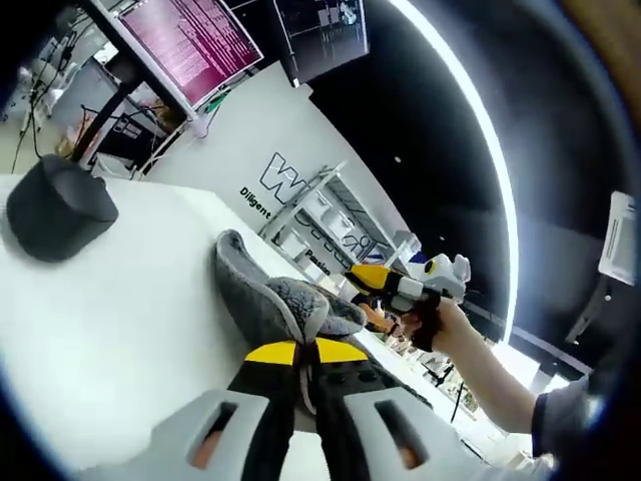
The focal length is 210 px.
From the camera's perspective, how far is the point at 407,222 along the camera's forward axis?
369.9 cm

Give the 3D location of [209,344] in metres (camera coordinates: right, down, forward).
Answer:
(-0.073, 0.072, 0.124)

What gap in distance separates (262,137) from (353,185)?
1.487 meters

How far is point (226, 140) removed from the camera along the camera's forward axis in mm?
2246

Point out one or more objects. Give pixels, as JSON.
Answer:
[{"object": "white table", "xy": [120, 301]}, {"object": "pink-lit monitor", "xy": [185, 45]}, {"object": "grey towel", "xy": [255, 295]}]

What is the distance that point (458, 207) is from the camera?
241.5cm

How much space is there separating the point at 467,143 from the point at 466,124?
23.5 cm

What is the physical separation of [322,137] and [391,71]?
1420mm

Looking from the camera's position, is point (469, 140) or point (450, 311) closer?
point (450, 311)

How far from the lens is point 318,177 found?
2.761 metres

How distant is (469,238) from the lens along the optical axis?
2651 millimetres

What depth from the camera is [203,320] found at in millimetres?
144

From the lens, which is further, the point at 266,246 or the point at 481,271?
the point at 481,271

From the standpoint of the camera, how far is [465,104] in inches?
50.01

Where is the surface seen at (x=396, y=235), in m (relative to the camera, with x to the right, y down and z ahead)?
(1.368, -0.101, 3.301)

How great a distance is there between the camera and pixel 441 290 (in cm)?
25.8

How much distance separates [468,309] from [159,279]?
5665mm

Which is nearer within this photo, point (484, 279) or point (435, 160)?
point (435, 160)
